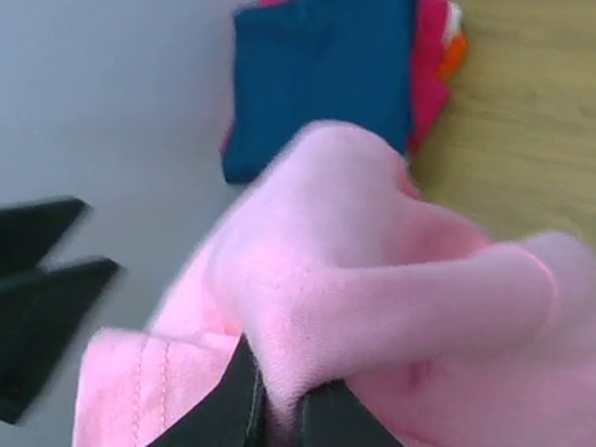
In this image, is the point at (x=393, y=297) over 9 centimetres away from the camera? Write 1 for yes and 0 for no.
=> 1
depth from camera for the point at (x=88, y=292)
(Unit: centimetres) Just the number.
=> 30.7
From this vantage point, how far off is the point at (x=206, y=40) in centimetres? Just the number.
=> 77.6
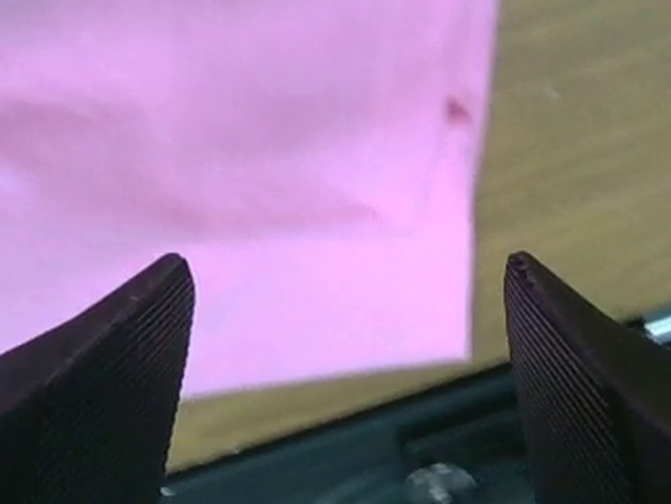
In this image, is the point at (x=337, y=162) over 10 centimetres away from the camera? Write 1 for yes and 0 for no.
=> 1
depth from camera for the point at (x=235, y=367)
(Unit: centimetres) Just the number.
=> 29.6
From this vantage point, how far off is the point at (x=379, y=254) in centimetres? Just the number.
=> 26.8
